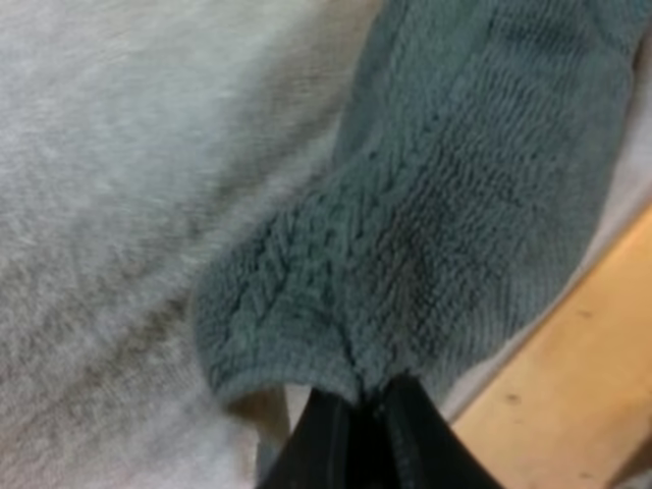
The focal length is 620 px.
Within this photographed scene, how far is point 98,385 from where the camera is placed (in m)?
0.301

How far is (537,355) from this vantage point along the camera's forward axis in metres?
0.362

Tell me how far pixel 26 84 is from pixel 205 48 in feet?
0.283

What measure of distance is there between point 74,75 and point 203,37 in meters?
0.065

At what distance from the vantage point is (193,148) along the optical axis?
315mm

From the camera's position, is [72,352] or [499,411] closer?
[72,352]

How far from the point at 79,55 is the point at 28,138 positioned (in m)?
0.047

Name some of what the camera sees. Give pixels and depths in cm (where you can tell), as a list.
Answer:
- counter [581, 378]: 36.8 cm
- towel [438, 234]

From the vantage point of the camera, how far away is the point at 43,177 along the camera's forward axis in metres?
0.297

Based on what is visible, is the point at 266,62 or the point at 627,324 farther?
the point at 627,324

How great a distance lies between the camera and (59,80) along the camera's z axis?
0.300m

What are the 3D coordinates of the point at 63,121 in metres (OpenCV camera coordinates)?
(-0.132, -0.064, 0.300)

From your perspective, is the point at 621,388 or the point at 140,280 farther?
the point at 621,388

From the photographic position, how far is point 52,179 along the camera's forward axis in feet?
0.978

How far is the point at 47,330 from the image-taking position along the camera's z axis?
0.296 metres

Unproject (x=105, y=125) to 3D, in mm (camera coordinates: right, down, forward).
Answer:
(-114, -63, 305)

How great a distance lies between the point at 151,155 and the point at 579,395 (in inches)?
10.84

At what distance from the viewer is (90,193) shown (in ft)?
0.991
